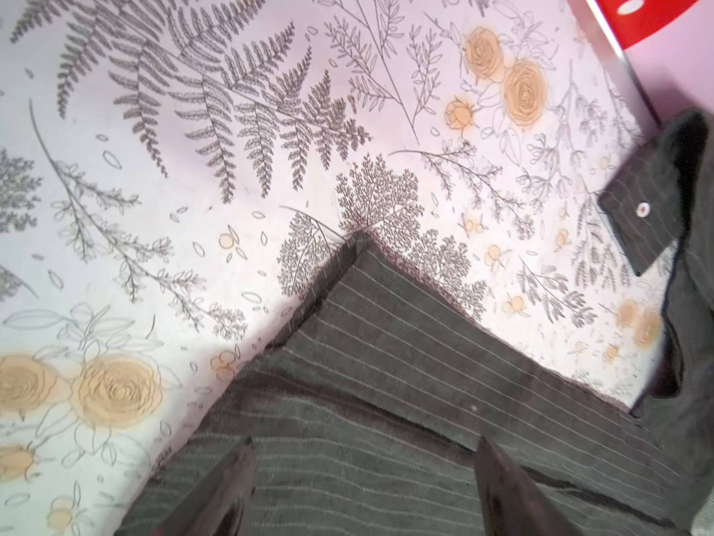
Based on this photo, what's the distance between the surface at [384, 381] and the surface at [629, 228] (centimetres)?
24.9cm
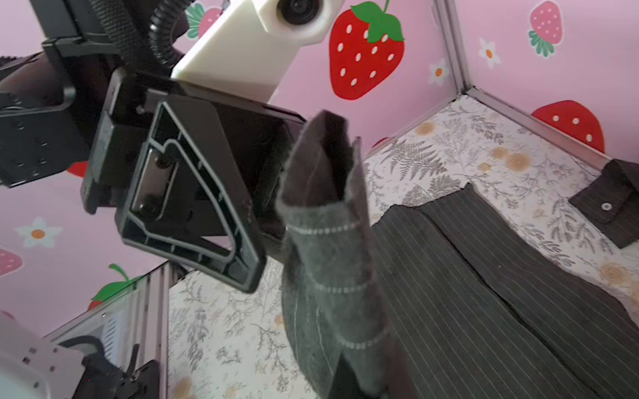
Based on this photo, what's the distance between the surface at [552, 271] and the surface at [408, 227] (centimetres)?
21.4cm
